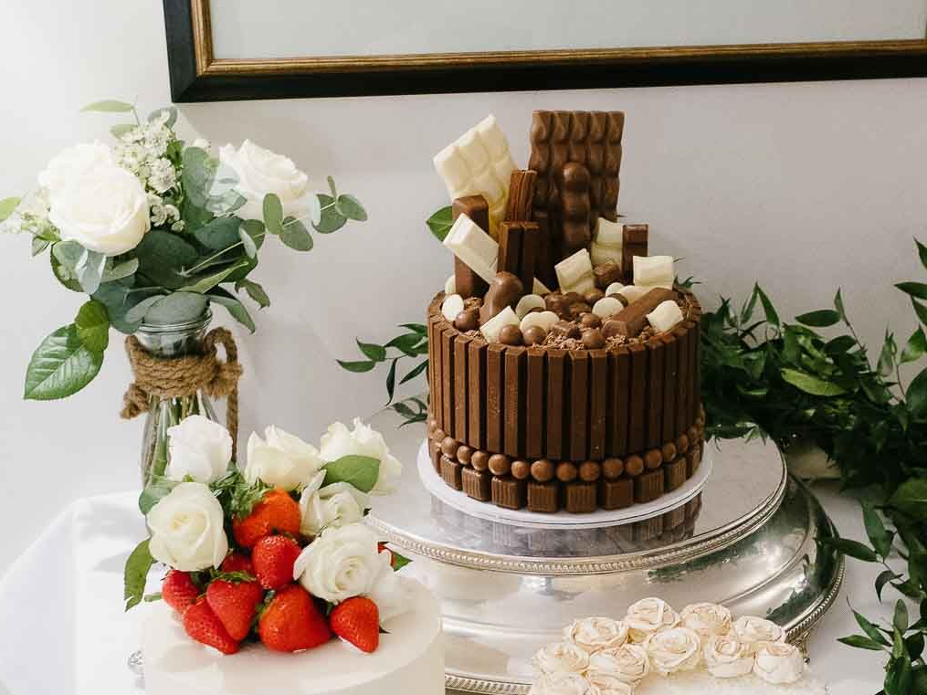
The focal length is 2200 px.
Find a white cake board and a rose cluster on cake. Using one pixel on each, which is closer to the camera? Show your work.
White cake board: pixel (559, 518), depth ≈ 190.2 cm
Rose cluster on cake: pixel (269, 539), depth ≈ 165.7 cm
Depths: 165.7 < 190.2
Answer: rose cluster on cake
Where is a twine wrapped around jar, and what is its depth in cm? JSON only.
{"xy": [184, 377], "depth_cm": 198.6}
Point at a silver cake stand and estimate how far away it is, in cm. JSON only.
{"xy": [606, 560], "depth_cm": 187.8}
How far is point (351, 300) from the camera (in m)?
2.210
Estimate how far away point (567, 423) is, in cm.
186.7
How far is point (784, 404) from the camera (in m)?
2.181
